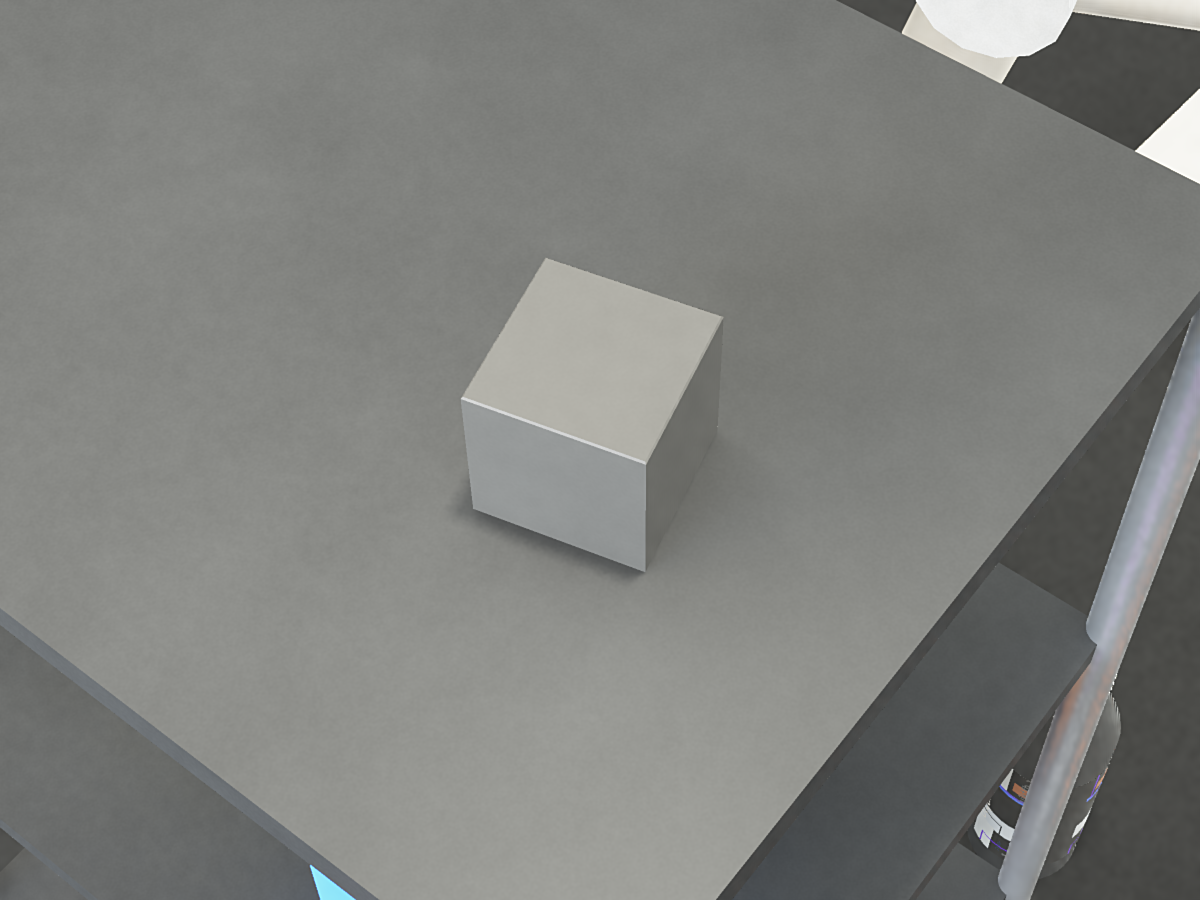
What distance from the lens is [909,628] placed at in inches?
15.58

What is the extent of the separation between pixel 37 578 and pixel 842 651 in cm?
15.6

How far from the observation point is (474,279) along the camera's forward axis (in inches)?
17.61

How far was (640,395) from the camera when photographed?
0.382 metres

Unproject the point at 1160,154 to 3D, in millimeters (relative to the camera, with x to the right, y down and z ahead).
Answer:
(293, -154, 1085)

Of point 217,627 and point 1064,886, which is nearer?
point 217,627

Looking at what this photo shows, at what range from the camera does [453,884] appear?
1.204 feet

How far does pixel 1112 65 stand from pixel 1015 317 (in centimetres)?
86.2

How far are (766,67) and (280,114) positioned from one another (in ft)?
0.370

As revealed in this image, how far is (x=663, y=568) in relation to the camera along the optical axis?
1.326 feet

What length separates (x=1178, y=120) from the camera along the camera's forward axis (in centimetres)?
109.9

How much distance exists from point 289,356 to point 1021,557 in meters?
0.676

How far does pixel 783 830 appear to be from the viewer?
381 mm

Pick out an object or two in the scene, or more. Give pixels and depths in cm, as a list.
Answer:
- block (593, 412): 38.0 cm

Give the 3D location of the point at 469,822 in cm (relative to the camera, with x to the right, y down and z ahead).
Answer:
(-2.3, 6.7, 37.4)

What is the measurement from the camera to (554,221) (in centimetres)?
45.6

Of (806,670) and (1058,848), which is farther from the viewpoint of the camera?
(1058,848)

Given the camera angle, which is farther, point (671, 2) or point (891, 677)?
point (671, 2)
